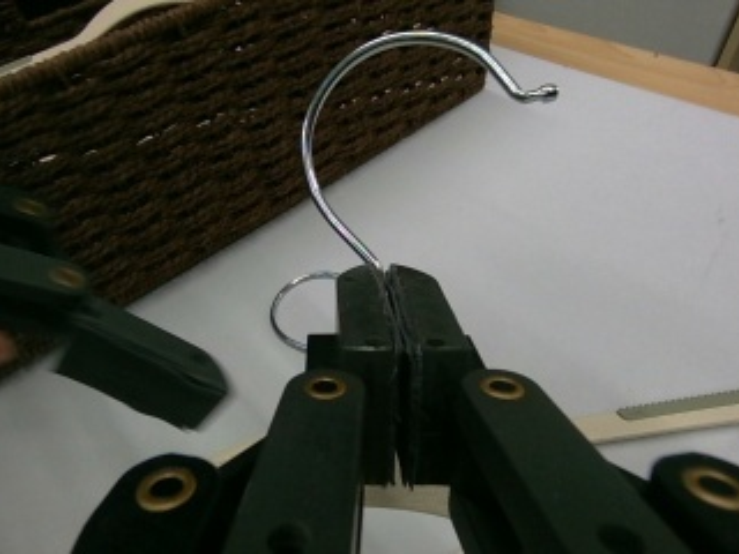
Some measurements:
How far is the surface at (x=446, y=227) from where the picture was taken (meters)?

0.279 m

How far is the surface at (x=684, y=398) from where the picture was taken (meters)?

0.203 m

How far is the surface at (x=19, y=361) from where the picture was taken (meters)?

0.229 m

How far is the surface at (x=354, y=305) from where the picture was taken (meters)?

0.093 m

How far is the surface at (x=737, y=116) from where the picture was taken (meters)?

0.322 m

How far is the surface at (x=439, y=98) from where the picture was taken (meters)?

0.338 m

